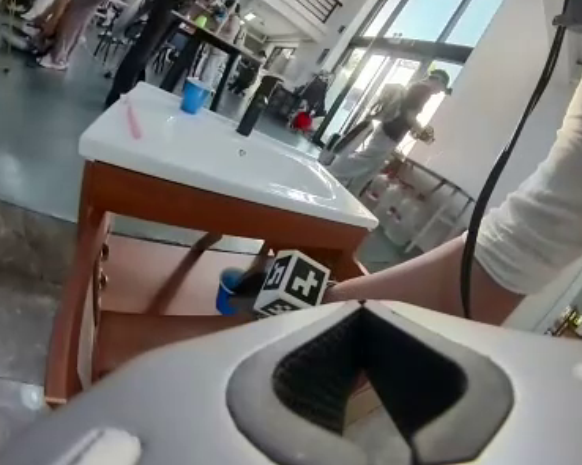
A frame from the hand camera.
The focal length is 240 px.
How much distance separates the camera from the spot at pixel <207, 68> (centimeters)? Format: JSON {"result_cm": 309.6}
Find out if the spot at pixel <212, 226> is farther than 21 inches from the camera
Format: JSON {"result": false}
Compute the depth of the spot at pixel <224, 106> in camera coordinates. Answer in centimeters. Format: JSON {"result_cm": 341.0}
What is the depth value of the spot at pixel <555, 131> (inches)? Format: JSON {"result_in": 46.2}
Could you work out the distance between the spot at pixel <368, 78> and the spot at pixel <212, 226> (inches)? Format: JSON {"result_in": 180.4}
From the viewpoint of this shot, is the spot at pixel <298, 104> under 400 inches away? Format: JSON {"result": true}
